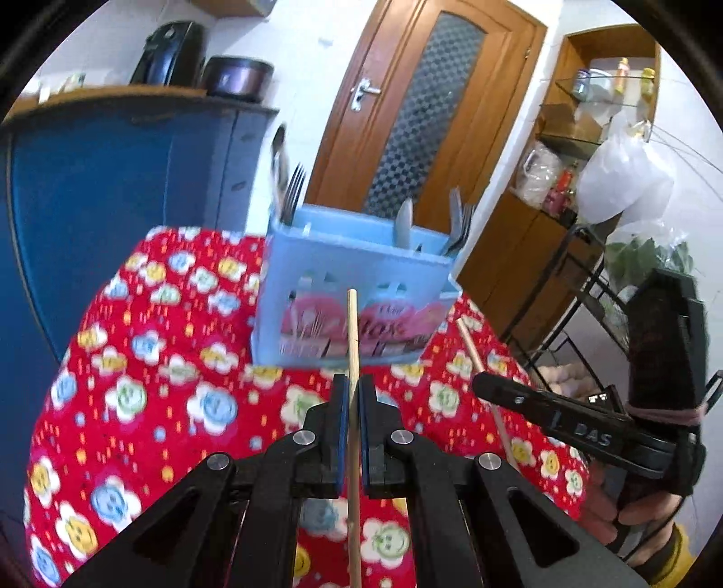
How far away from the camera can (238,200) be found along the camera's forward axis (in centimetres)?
118.8

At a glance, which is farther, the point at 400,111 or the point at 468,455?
the point at 400,111

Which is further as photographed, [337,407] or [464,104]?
[464,104]

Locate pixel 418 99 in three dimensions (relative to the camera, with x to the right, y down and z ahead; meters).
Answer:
(0.297, -1.003, 1.029)

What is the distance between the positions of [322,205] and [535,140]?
44.51 inches

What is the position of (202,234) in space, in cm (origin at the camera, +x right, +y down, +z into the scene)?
(-23.8, -11.6, 37.6)

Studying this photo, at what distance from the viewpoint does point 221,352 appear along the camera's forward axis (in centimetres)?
24.6

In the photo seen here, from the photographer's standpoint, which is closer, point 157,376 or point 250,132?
point 157,376

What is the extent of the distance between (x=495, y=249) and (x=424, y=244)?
1.05 m

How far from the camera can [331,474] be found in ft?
0.22

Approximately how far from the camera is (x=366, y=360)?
271mm

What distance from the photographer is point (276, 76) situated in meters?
0.96

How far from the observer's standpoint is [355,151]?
3.917 ft

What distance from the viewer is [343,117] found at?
1.09 meters

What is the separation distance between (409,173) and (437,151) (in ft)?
0.62

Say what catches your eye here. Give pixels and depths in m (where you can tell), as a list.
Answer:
- red smiley-flower desk cloth [148, 376]: 0.180 m
- light-blue utensil box [361, 289]

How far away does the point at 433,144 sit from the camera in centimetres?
116.8

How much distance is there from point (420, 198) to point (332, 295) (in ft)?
4.29
